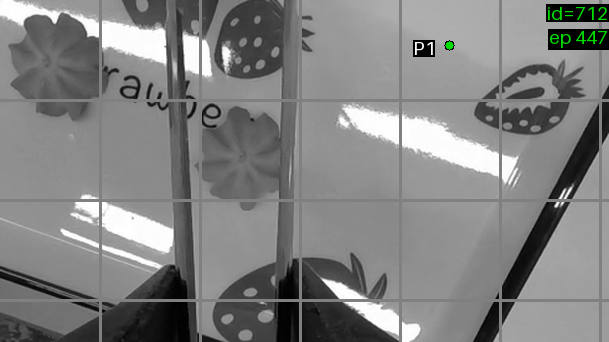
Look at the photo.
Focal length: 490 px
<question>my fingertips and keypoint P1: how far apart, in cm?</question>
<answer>14.0 cm</answer>
